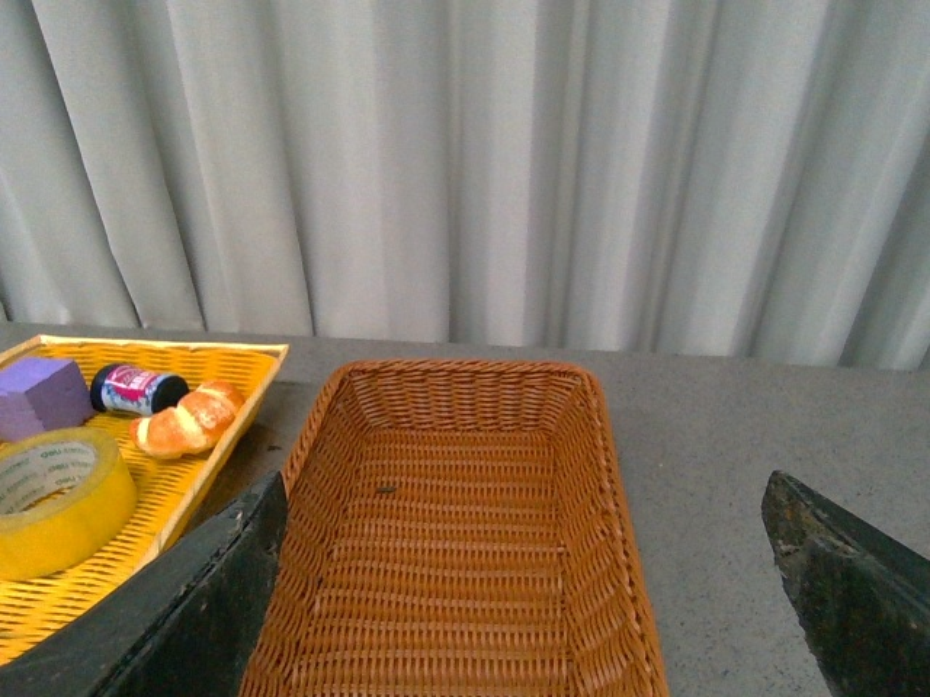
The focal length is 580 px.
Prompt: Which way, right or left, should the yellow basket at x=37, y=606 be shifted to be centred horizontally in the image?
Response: Right

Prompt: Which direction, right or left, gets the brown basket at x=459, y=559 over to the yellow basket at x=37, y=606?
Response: Left

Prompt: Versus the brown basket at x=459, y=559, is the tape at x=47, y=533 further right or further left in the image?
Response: Left

